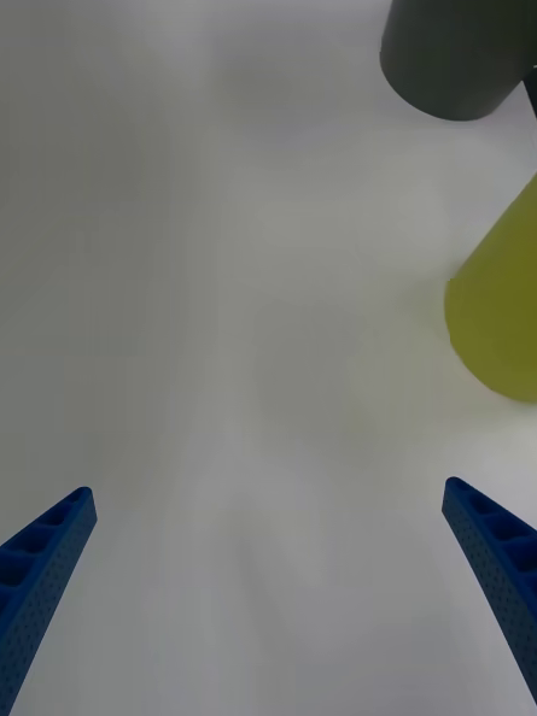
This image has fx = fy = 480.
Input: Depth estimate for the point at column 98, row 455, please.
Output: 37 centimetres.
Input: How far does the camera sit from the point at column 168, row 628?
Output: 35 centimetres.
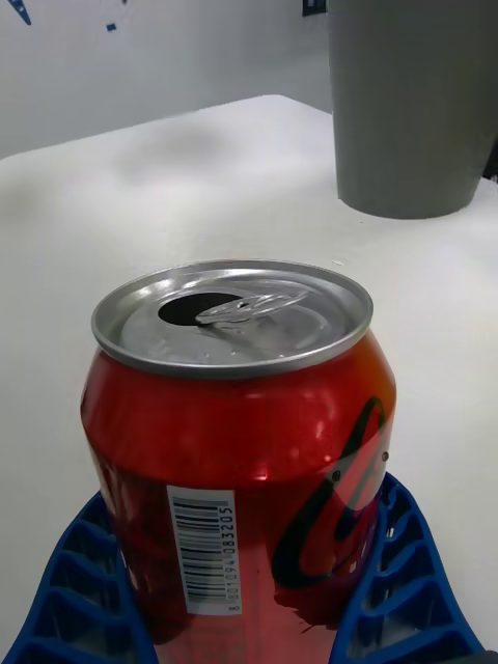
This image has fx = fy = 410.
Input: Depth estimate for the point at column 361, row 88, please.
Output: 39 centimetres.
Input: How far does the camera sit from the point at column 283, row 182?
Output: 61 centimetres.
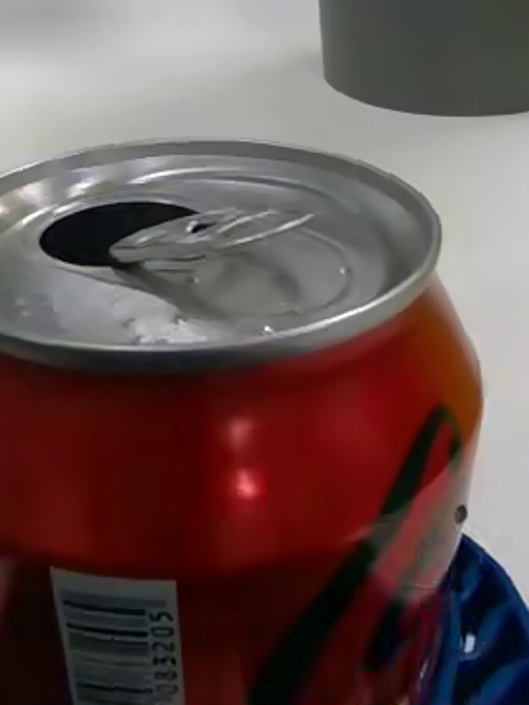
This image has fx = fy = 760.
Input: Depth estimate for the point at column 44, row 60, please.
Output: 54 centimetres.
Input: How far does the camera sit from the point at column 342, row 25?
Output: 45 centimetres.
